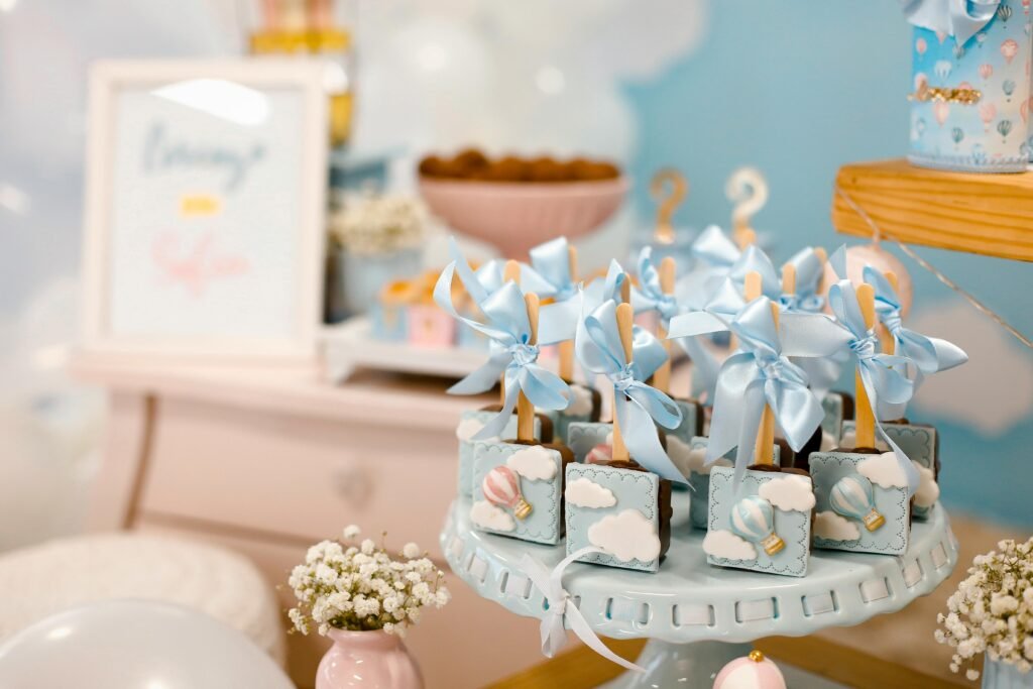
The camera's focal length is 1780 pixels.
1. What's the additional depth of the floral arrangement in vase at column 379, row 223 compared with the wooden stick in treat at column 766, row 416? (Unit: inches)
Approximately 21.8 inches.
2. If I'm looking through this camera, how far away is the blue satin bow at column 874, row 369? (Unit: inches)
About 34.6 inches from the camera.
3. How long would a straight line from the light blue fondant square at column 625, row 500 to the floral arrangement in vase at column 379, row 223 be? (Unit: inches)
23.8 inches
4. Estimate depth: the light blue fondant square at column 625, row 500. (Unit: inches)
I'd estimate 34.4 inches.
5. which is deeper the point at column 173, row 213 or the point at column 464, row 554
The point at column 173, row 213 is further.
6. From the camera, how far is the point at column 316, row 300? (Unit: inches)
Looks like 55.7 inches.
7. What's the depth to the point at column 215, row 204? (Unit: inches)
56.7 inches, roughly.
